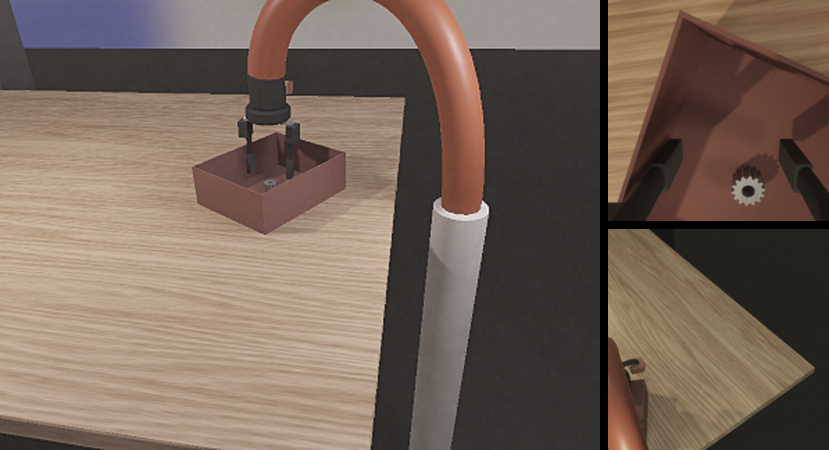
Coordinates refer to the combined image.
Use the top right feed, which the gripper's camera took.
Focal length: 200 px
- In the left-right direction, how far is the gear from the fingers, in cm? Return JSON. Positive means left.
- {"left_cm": -1.4}
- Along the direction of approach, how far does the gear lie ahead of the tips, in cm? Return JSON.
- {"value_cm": 0.6}
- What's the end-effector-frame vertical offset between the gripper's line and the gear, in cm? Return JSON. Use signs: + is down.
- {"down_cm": 3.9}
